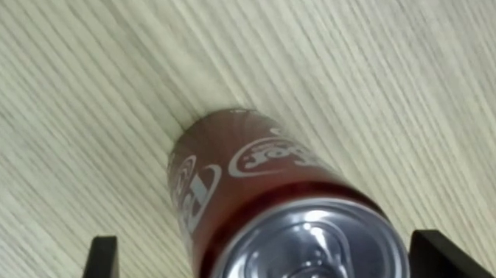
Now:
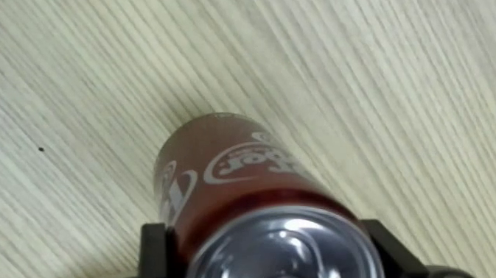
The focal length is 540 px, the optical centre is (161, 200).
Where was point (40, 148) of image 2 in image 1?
out of view
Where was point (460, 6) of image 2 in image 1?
[417, 38]
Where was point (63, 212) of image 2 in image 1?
out of view
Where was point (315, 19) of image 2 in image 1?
[258, 49]
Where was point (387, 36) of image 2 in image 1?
[338, 69]
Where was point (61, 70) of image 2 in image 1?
out of view
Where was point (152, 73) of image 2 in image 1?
[78, 105]
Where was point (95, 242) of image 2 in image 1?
out of view
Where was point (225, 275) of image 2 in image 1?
moved
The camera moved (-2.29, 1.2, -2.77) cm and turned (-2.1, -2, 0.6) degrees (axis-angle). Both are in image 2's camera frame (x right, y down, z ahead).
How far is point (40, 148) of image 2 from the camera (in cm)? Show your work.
Same point in image 1: out of view, so can't triangulate
Depth ≈ 26.5 cm
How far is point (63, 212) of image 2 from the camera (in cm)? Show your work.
Same point in image 1: out of view, so can't triangulate
Depth ≈ 27.7 cm
